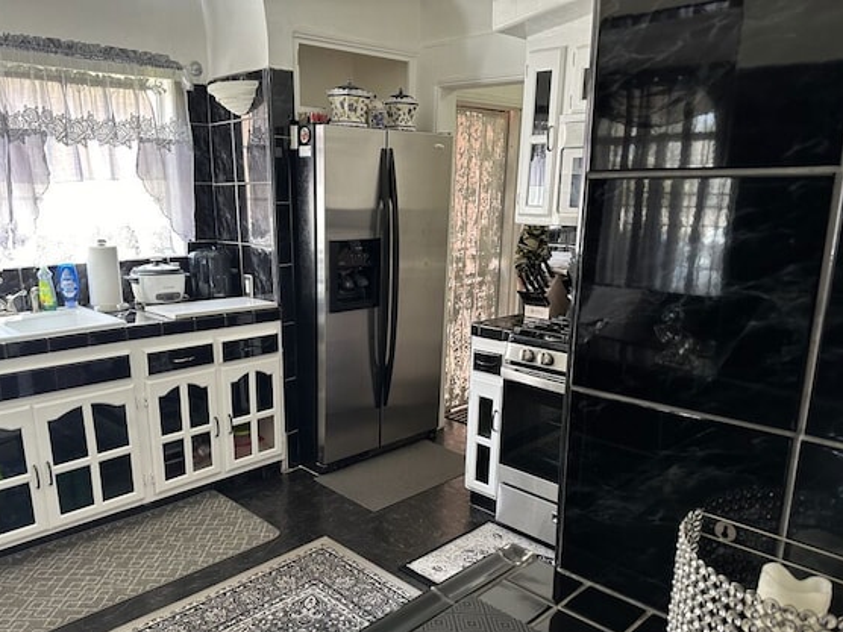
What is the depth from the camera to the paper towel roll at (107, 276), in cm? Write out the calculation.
Edges: (100, 239), (107, 312)
True span across the line of sight ≈ 37.6 cm
Apparent span = sqrt((107 - 100)^2 + (312 - 239)^2) = 73 px
Focal length ≈ 640 px
Depth = focal length * true span / apparent span = 640 * 37.6 / 73 = 329.6 cm
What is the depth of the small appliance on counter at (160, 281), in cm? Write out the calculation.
Edges: (128, 279), (186, 279)
True span across the line of sight ≈ 31.7 cm
Apparent span = 186 - 128 = 58 px
Depth = focal length * true span / apparent span = 640 * 31.7 / 58 = 349.8 cm
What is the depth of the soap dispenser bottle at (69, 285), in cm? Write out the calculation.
Edges: (66, 263), (70, 307)
True span across the line of sight ≈ 22.7 cm
Apparent span = sqrt((70 - 66)^2 + (307 - 263)^2) = 44 px
Depth = focal length * true span / apparent span = 640 * 22.7 / 44 = 330.2 cm
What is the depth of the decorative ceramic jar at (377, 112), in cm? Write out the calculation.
Edges: (377, 96), (376, 128)
True span across the line of sight ≈ 18.4 cm
Apparent span = sqrt((377 - 376)^2 + (128 - 96)^2) = 32 px
Depth = focal length * true span / apparent span = 640 * 18.4 / 32 = 368.0 cm
